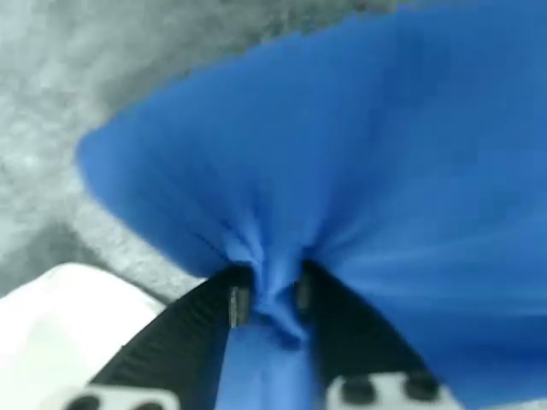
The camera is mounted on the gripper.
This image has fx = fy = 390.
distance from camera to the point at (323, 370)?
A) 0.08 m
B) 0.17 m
A
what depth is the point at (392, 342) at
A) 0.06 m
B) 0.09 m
B
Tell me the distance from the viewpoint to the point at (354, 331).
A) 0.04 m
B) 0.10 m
B
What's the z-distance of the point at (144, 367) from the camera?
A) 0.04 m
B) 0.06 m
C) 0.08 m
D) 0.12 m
C
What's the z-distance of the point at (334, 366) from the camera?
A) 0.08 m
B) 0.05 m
A
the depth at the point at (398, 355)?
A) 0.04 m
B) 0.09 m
B
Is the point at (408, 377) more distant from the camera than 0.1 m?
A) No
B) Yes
A
